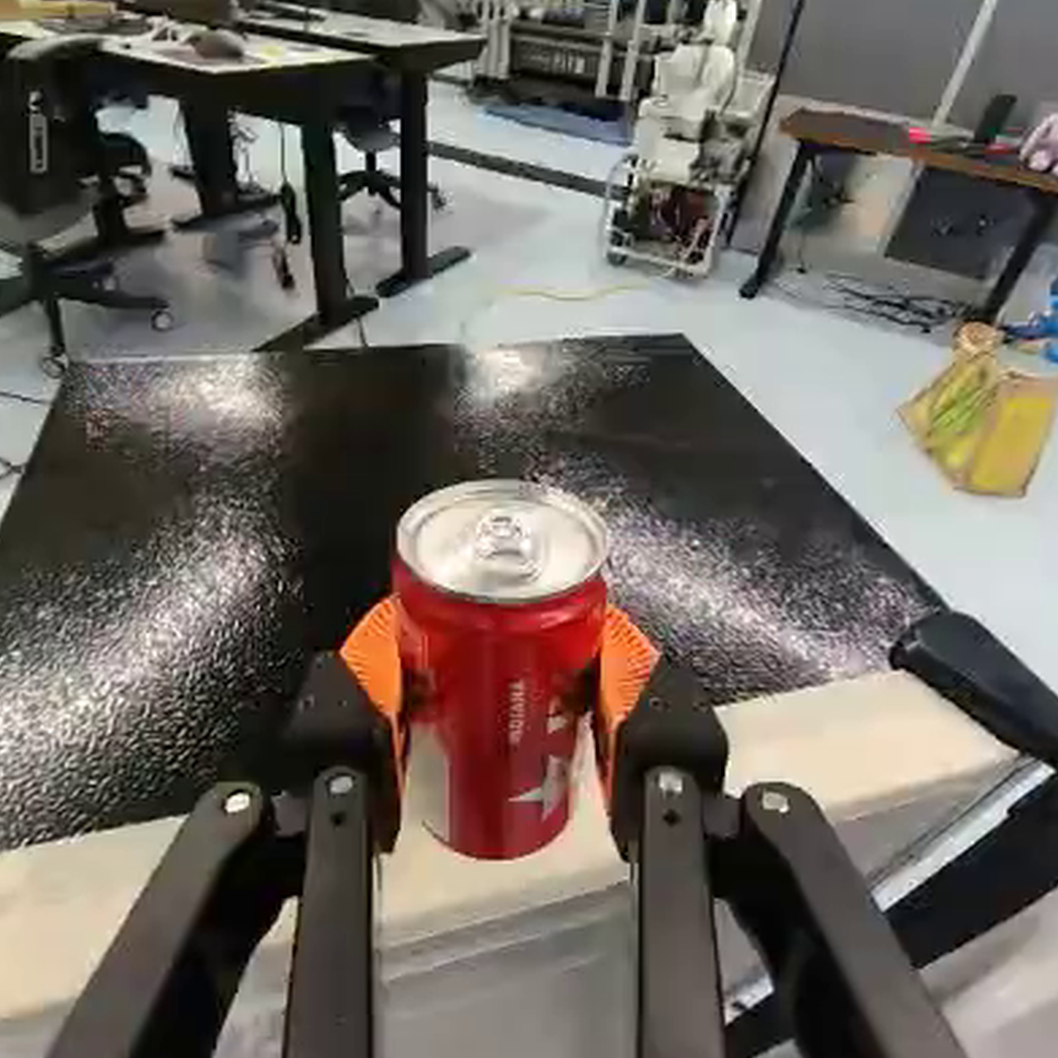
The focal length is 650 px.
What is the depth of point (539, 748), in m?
0.18
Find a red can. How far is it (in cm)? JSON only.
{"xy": [504, 726], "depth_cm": 17.5}
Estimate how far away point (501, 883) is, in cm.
21.8
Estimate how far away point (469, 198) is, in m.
3.35
